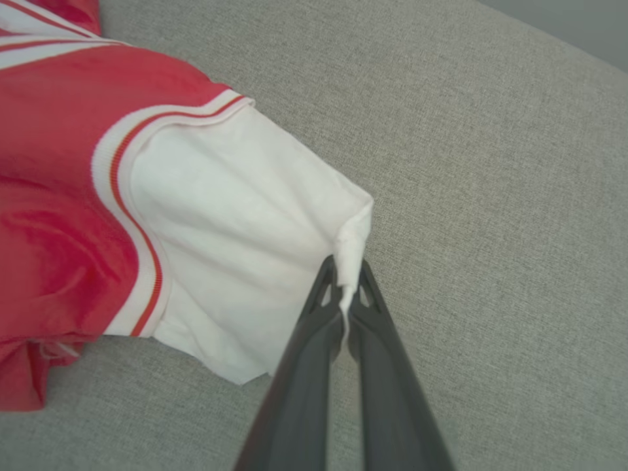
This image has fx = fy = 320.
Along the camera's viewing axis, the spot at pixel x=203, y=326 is 5.8 in out.
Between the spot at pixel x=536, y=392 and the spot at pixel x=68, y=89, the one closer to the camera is the spot at pixel x=68, y=89.
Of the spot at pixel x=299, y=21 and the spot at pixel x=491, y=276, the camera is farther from the spot at pixel x=299, y=21.
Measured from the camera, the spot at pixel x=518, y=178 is 7.9 in away.
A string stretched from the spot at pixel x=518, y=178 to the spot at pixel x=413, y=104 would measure 3.3 in.
